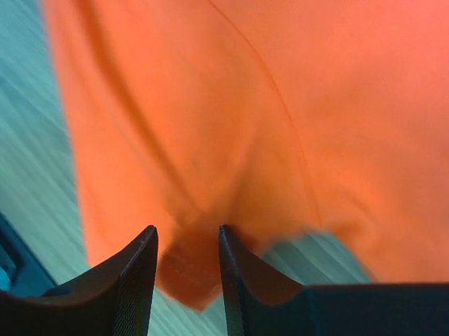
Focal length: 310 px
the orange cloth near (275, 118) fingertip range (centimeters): 6.6
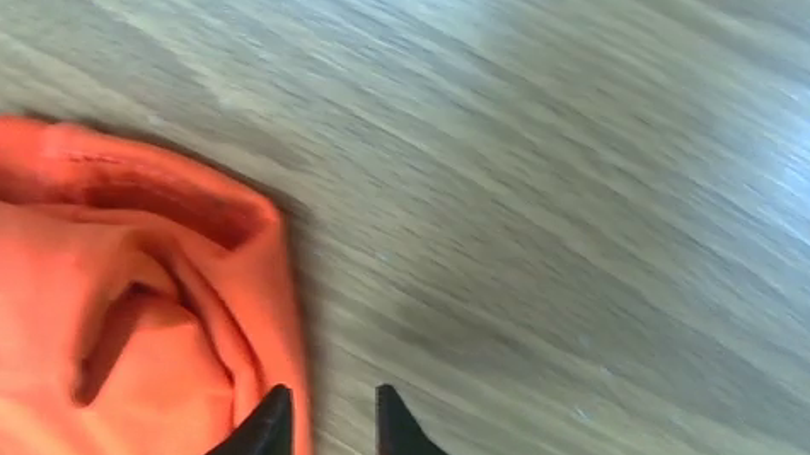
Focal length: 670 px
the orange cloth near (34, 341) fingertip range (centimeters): 6.4
